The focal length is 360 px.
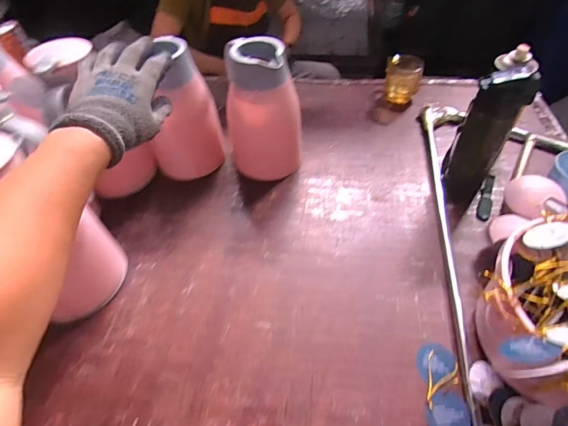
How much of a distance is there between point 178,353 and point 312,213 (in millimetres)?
307

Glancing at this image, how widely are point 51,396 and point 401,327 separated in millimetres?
464

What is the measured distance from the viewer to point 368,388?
45.0 centimetres

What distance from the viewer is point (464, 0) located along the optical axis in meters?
1.620

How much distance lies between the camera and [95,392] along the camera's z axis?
1.541ft

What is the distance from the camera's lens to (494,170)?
0.695 m

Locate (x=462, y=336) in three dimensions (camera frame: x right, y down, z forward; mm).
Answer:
(243, 167, 478)

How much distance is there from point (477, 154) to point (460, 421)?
0.396 meters

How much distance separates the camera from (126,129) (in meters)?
0.356

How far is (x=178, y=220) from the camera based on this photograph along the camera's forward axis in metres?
0.650

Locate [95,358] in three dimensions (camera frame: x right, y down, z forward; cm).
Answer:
(-25.3, 19.7, 49.8)

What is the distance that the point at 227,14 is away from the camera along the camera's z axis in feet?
4.266

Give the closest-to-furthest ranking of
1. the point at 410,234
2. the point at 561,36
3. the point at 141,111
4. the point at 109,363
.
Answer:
the point at 141,111 < the point at 109,363 < the point at 410,234 < the point at 561,36

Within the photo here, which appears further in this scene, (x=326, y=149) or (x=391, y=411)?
(x=326, y=149)

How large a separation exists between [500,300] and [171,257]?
0.474 metres

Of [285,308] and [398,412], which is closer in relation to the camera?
[398,412]

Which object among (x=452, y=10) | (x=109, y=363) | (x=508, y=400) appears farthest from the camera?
(x=452, y=10)

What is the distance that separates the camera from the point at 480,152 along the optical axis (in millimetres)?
578

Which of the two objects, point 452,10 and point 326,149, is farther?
point 452,10

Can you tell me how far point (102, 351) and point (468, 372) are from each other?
0.484 metres

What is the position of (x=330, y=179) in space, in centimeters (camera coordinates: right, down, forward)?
(9.1, -6.5, 69.1)

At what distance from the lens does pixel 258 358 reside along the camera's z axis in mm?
485

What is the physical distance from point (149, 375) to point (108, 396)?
0.051 m
